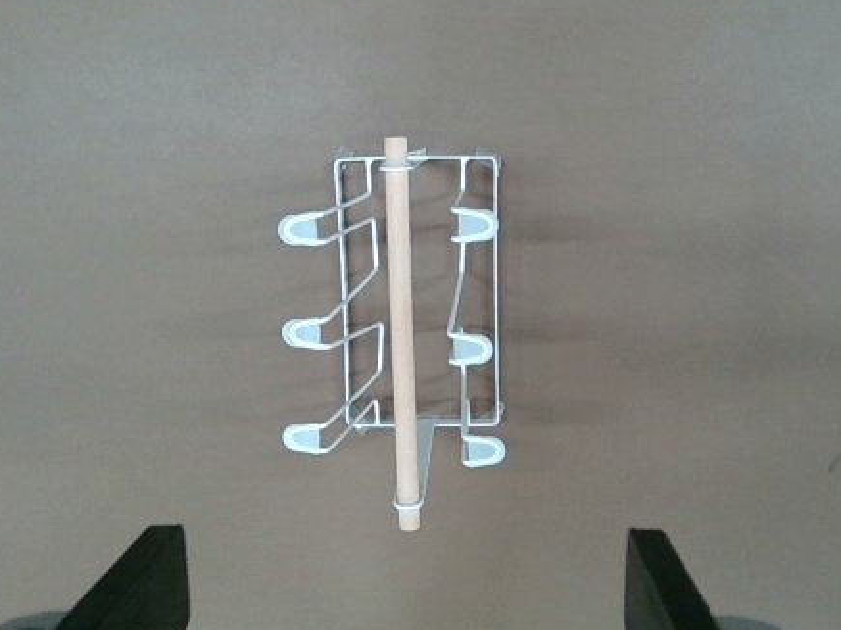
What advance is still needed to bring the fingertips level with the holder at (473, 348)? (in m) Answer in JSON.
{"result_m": 0.310}
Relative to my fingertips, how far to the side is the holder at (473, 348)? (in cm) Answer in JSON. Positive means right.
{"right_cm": 2.2}
